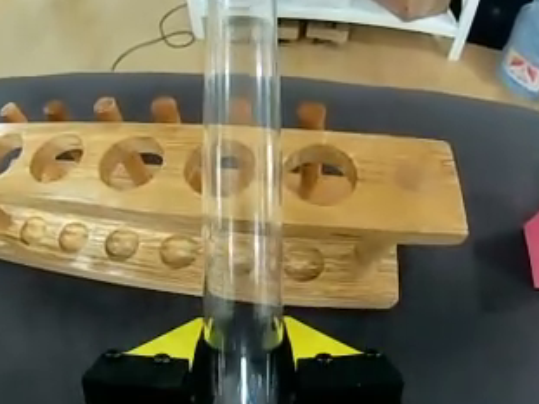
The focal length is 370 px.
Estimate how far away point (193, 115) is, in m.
0.24
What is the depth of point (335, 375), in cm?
7.3
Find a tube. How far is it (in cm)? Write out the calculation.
Location: (240, 162)
Endpoints: (204, 278), (279, 277)
Size in pixels = sqrt((279 - 204)^2 + (278 - 277)^2) = 75 px
True size ≈ 1.9 cm
Depth = focal length * true size / size in pixels = 370 * 1.9 / 75 = 9.4 cm
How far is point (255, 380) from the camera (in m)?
0.09
